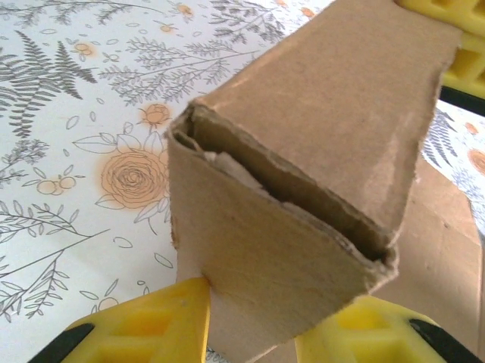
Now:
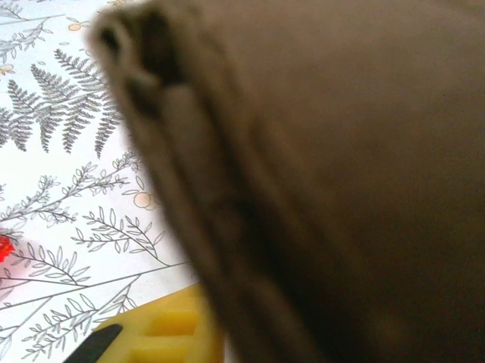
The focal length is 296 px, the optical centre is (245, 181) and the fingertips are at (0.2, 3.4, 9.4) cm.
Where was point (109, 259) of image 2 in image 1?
[25, 244]
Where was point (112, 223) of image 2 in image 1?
[19, 213]
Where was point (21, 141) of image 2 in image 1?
out of view
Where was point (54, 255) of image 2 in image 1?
out of view
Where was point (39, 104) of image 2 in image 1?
out of view
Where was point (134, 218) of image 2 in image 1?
[42, 204]
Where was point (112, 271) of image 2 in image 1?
[32, 254]
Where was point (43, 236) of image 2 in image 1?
out of view
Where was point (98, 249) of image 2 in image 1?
[9, 238]
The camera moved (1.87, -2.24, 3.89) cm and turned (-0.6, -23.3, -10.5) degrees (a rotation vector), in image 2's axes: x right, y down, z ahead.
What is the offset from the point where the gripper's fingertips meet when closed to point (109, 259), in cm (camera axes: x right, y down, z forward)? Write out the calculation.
Same point in image 1: (25, 244)
Lens distortion: small
Corrected for the turn = (25, 244) rotated by (0.6, 23.3, 10.5) degrees = (169, 206)
Parallax in x = 169 - 109 = 60 px
Pixels from centre = 169 - 245 = -76 px
Depth = (focal length * move right - pixels from centre * move ahead) / parallax = (296 * 1.87 - (-76) * 3.89) / 60 = (553.52 - (-295.64)) / 60 = 849.16 / 60 = 14.2 cm
Right of the camera = (x - centre x) * depth / focal length = (109 - 245) * 14.2 / 296 = -6.5 cm
Down from the camera = (y - centre y) * depth / focal length = (259 - 181) * 14.2 / 296 = 3.7 cm
From the fingertips = (right, down, depth) - fingertips = (-6.5, 3.7, 14.2) - (0.2, 3.4, 9.4) = (-6.7, 0.3, 4.8) cm
Between the fingers? no
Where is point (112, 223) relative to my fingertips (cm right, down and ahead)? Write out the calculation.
Same point in image 1: (19, 213)
Lens distortion: small
Corrected for the turn = (19, 213) rotated by (0.6, 23.3, 10.5) degrees = (169, 180)
Parallax in x = 169 - 112 = 57 px
Pixels from centre = 169 - 245 = -76 px
Depth = (focal length * move right - pixels from centre * move ahead) / parallax = (296 * 1.87 - (-76) * 3.89) / 57 = (553.52 - (-295.64)) / 57 = 849.16 / 57 = 14.9 cm
Right of the camera = (x - centre x) * depth / focal length = (112 - 245) * 14.9 / 296 = -6.7 cm
Down from the camera = (y - centre y) * depth / focal length = (223 - 181) * 14.9 / 296 = 2.1 cm
From the fingertips = (right, down, depth) - fingertips = (-6.7, 2.1, 14.9) - (0.2, 3.4, 9.4) = (-6.9, -1.3, 5.5) cm
Between the fingers? no
